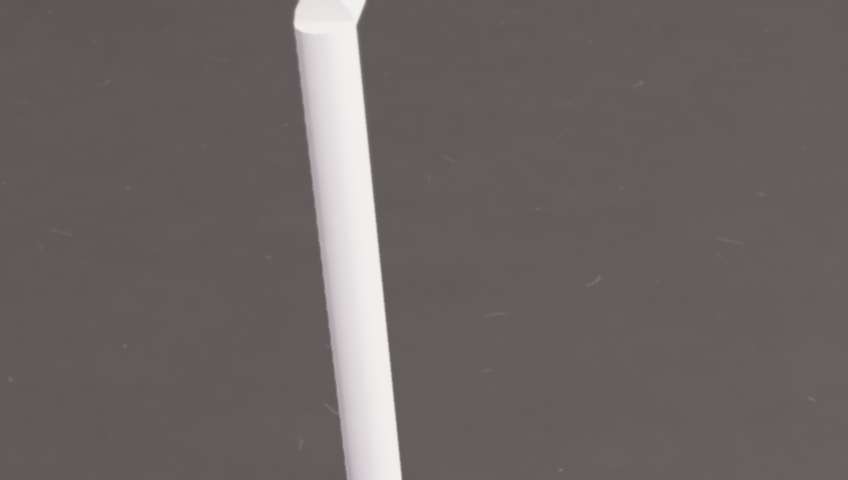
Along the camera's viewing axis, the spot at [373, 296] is 45.7 cm out.
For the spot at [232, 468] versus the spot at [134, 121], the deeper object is the spot at [134, 121].
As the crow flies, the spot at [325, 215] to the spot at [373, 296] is 2.2 cm.
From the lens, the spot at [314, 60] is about 42.8 cm away.
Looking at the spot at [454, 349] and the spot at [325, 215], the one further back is the spot at [454, 349].
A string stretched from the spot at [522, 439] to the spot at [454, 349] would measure 11.2 cm.
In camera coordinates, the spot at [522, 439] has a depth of 98.0 cm.
